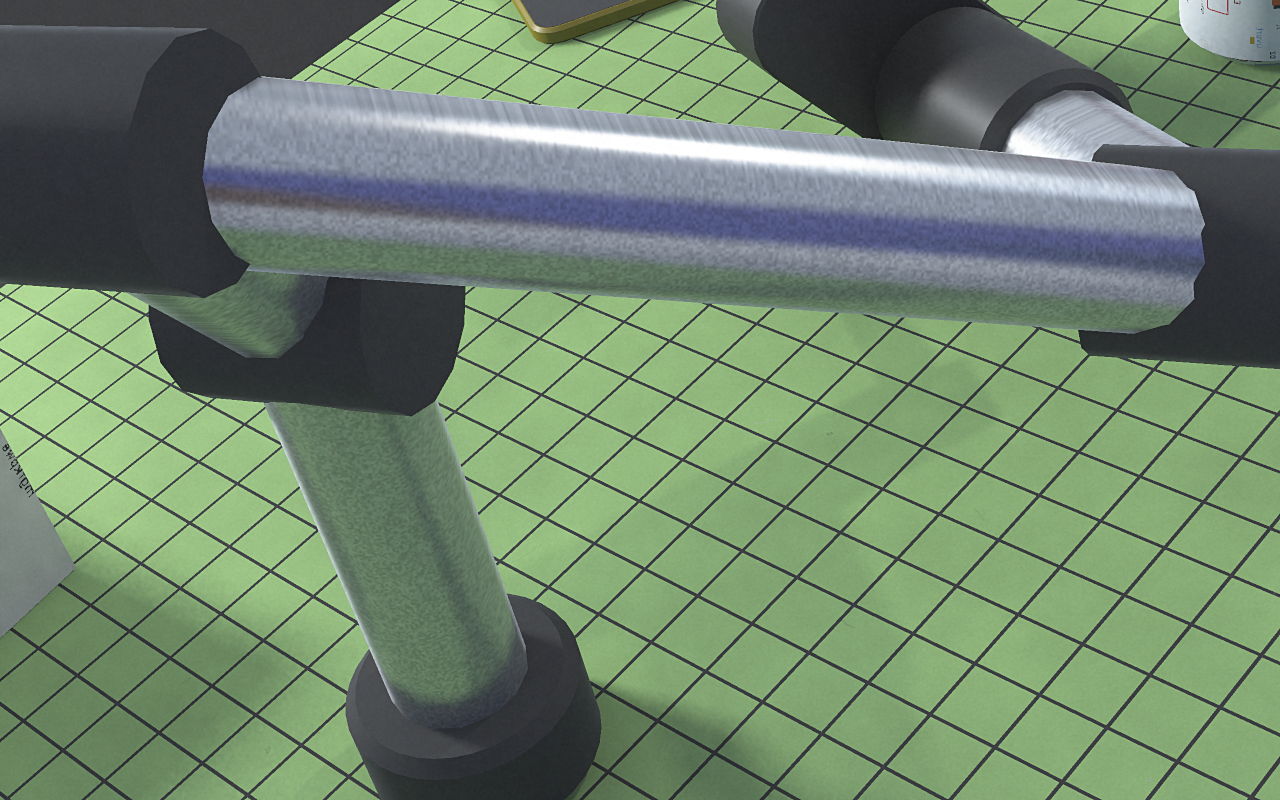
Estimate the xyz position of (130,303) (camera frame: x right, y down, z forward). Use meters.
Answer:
(-0.197, -0.037, 0.824)

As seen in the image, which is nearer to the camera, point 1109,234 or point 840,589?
point 1109,234

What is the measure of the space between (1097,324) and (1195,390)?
0.609ft

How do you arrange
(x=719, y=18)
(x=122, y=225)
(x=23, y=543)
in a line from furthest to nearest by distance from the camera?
(x=23, y=543)
(x=719, y=18)
(x=122, y=225)

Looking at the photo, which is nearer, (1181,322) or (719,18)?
(1181,322)

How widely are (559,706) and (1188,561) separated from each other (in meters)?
0.19

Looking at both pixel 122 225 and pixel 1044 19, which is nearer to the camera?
pixel 122 225

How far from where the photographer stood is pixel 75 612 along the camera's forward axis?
69.9 centimetres

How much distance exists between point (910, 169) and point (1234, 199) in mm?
81

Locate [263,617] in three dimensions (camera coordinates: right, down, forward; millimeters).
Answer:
(-120, 69, 679)

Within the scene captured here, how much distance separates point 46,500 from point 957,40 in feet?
1.18

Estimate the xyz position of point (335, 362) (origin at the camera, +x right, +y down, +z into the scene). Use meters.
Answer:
(-0.069, -0.008, 0.480)

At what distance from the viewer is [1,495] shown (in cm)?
68.1

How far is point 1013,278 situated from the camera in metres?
0.48

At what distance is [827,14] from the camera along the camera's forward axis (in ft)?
1.98

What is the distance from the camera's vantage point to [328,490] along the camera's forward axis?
52.4cm

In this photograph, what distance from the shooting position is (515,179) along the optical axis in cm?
43.4

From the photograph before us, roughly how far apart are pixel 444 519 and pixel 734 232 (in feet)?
0.43

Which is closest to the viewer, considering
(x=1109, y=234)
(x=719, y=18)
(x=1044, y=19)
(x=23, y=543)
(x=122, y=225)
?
(x=122, y=225)

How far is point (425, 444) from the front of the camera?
1.721ft

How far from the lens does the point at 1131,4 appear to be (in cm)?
83.7

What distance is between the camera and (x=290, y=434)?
0.52 meters

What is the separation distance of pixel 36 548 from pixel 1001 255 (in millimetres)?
367
